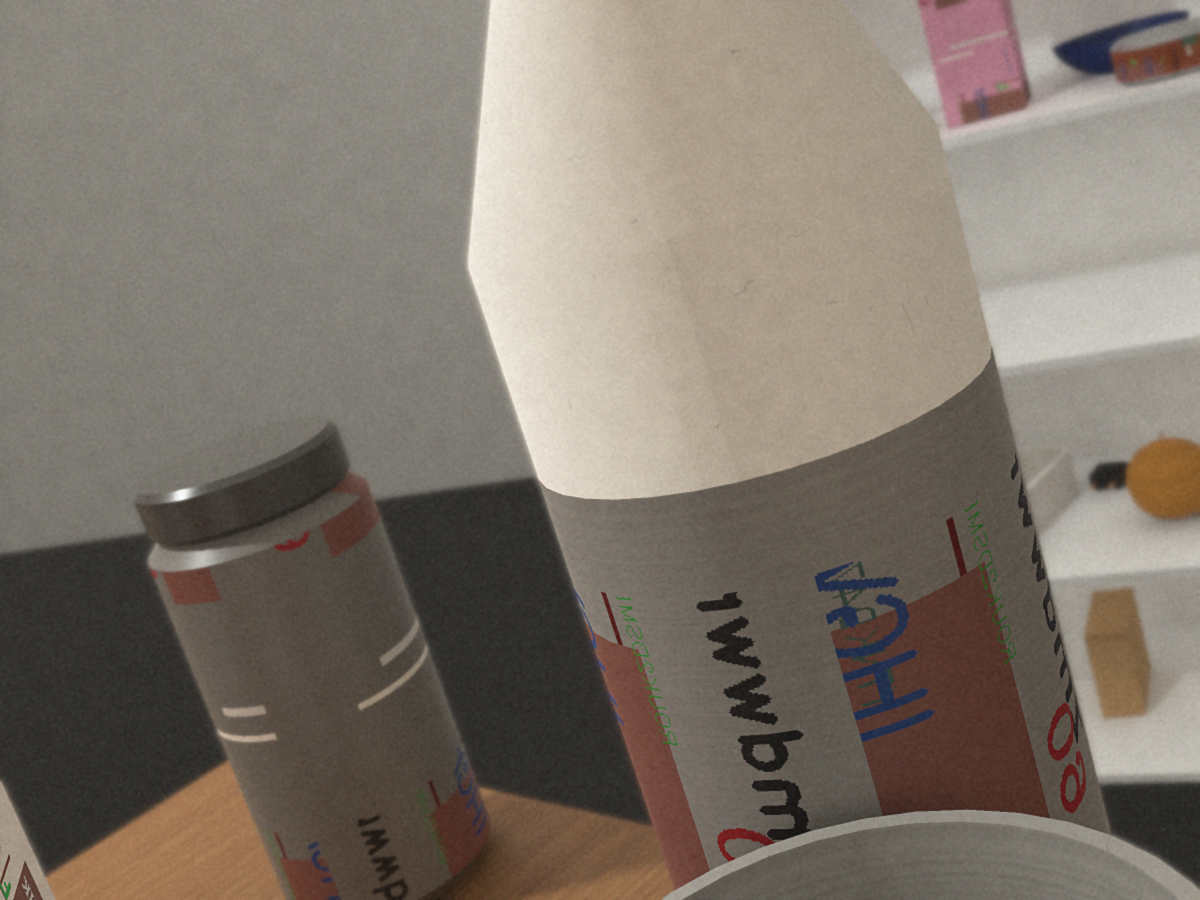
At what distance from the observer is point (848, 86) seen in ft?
0.729

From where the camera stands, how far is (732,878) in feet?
0.756

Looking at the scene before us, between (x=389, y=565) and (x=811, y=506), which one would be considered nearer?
(x=811, y=506)

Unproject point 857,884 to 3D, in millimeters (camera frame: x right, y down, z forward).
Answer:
(38, 64, 232)

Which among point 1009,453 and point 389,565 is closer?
point 1009,453

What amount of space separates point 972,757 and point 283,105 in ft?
9.639

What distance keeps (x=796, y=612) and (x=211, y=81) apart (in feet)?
9.953

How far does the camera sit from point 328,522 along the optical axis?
0.413 meters

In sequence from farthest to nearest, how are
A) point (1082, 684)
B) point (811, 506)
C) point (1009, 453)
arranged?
point (1082, 684), point (1009, 453), point (811, 506)

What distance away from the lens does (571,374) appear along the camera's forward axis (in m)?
0.228

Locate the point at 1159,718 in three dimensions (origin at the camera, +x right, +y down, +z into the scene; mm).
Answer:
(550, 264, 1556)

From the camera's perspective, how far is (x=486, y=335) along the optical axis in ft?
9.878

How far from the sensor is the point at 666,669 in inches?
9.48

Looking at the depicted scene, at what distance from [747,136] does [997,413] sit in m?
0.061

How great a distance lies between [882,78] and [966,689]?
0.297ft

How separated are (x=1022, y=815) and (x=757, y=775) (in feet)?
0.130

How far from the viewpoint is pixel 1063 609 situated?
5.823 feet

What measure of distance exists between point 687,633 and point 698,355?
0.143 feet

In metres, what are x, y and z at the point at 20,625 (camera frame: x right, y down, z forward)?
(-1.168, 0.354, 3.194)

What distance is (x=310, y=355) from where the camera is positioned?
3216 mm

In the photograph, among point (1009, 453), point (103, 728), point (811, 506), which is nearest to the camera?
point (811, 506)

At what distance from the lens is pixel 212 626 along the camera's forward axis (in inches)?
16.23

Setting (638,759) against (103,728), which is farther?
(103,728)
